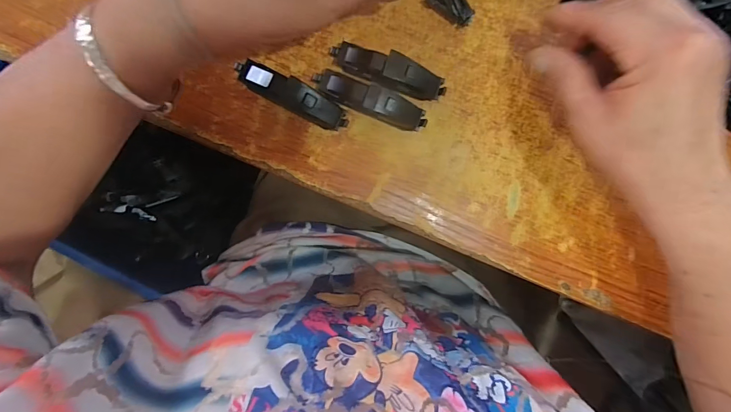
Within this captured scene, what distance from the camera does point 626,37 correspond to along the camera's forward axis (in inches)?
8.08

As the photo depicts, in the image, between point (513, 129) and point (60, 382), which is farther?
point (513, 129)

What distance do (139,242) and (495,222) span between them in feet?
1.807

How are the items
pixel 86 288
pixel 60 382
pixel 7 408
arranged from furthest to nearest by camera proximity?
pixel 86 288
pixel 60 382
pixel 7 408

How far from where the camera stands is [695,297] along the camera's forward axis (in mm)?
227

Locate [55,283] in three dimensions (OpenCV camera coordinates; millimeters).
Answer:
(-441, 110, 557)

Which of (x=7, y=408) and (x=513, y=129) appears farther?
(x=513, y=129)

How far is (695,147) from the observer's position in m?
0.203

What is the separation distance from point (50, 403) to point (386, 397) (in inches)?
6.42

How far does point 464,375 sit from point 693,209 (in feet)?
0.518

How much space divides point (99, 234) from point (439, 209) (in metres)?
0.553

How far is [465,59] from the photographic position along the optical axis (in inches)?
11.19

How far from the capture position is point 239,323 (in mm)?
262

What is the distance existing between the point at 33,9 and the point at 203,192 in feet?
1.353

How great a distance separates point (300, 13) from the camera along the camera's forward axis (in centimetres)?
20.1

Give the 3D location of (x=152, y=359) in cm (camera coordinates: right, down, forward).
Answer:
(-13.2, 9.5, 24.2)

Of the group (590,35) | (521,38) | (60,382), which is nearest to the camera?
(60,382)

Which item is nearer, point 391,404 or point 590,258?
point 391,404

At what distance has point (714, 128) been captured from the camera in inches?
8.14

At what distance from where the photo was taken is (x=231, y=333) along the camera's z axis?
252 millimetres

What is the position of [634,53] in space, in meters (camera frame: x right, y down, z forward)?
(0.138, -0.078, 0.201)

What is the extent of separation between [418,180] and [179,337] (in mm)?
201

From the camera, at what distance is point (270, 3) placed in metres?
0.188
